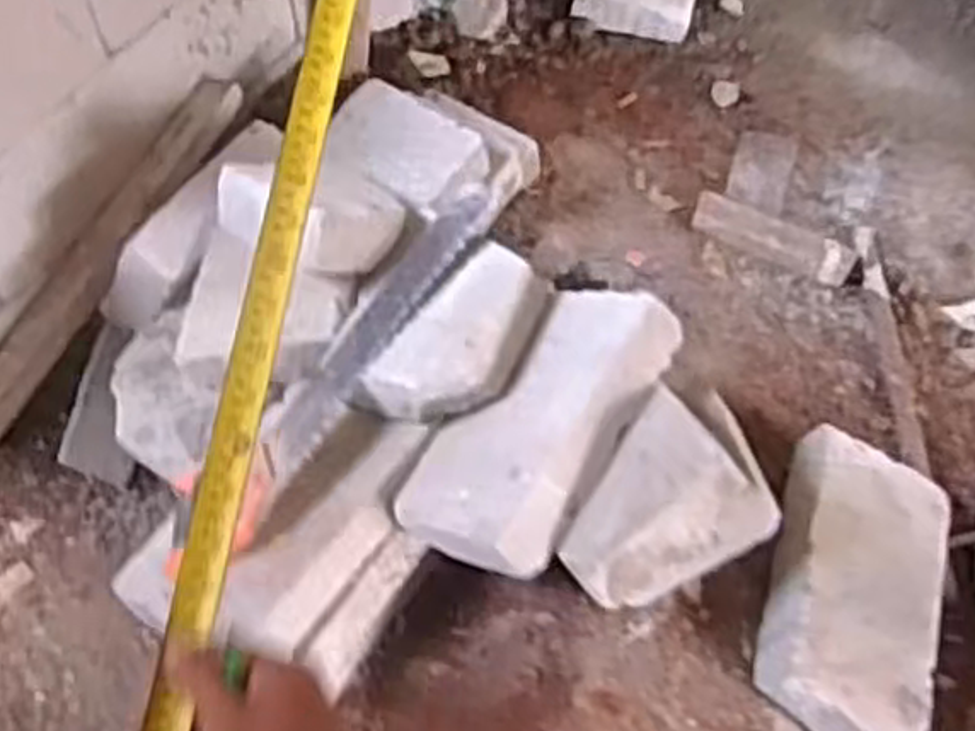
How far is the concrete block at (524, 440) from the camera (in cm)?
136.5
